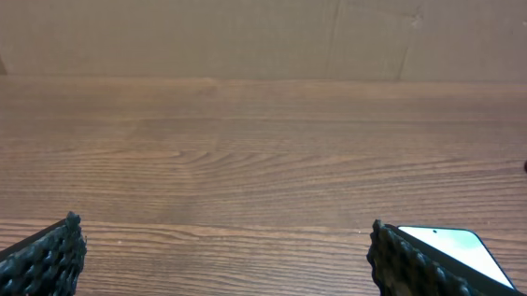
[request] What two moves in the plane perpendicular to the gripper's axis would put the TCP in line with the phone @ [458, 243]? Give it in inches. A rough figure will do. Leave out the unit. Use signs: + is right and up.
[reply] 8, -6
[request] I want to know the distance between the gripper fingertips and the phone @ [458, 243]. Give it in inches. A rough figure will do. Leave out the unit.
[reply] 11
